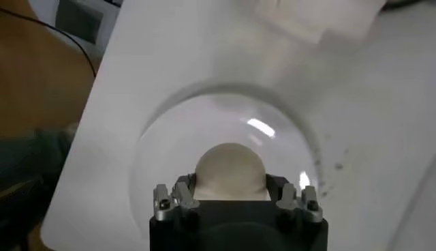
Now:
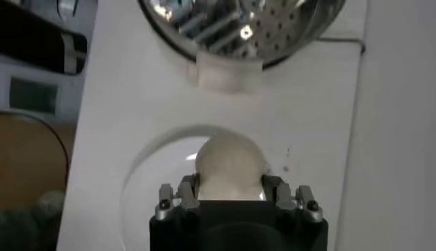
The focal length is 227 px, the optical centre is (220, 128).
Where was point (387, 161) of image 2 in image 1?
out of view
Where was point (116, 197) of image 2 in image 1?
[132, 141]
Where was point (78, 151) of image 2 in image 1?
[102, 78]
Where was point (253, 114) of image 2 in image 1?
[319, 86]
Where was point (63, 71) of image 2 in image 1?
[110, 1]
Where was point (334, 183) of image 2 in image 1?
[395, 200]
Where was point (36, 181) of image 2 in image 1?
[68, 109]
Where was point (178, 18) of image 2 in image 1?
out of view
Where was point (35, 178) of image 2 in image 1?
[67, 106]
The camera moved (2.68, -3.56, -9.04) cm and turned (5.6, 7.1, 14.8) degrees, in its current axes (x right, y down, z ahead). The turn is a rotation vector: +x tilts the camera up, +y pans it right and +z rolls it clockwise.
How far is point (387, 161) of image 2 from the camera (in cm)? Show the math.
In image 1: out of view, so can't triangulate
Depth ~ 43.2 cm
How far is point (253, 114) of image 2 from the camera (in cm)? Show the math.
In image 1: (319, 86)
Lens distortion: small
Corrected for the turn = (319, 86) rotated by (-5.6, -7.1, -14.8) degrees = (276, 91)
Shift in x = 276 - 253 = 23 px
Pixels from centre = 276 - 220 = 56 px
Depth = (focal length * move right - pixels from centre * move ahead) / shift = (227 * 2.68 - 56 * (-9.04)) / 23 = (608.36 - (-506.24)) / 23 = 1114.6 / 23 = 48.5 cm
